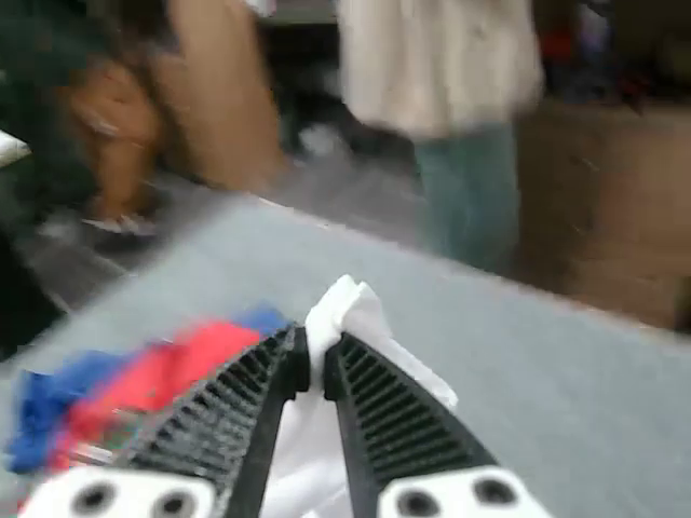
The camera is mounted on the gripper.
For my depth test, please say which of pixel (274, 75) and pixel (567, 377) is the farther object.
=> Farther: pixel (274, 75)
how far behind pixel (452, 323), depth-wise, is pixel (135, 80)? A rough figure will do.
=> It's 55 inches farther away.
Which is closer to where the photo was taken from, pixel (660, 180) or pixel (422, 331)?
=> Looks like pixel (422, 331).
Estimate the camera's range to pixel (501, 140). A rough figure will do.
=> Close to 34 inches.
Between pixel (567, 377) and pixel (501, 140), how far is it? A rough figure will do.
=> Around 21 inches, point to point.
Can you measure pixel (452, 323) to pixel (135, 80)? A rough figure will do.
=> It comes to 72 inches.
